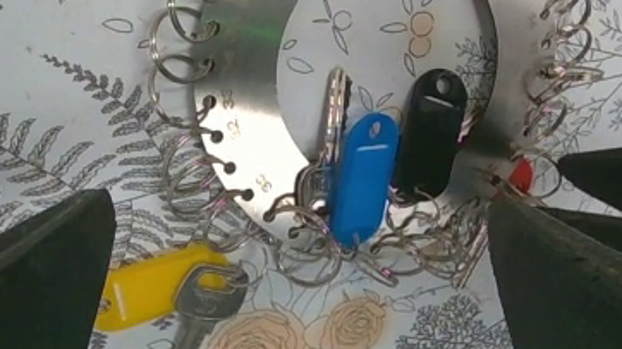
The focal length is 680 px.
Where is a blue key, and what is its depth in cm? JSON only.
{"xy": [370, 150], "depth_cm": 22.7}
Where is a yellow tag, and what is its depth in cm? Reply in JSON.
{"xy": [140, 291], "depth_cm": 21.4}
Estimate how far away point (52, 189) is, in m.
0.200
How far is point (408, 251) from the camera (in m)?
0.261
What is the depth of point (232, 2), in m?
0.207
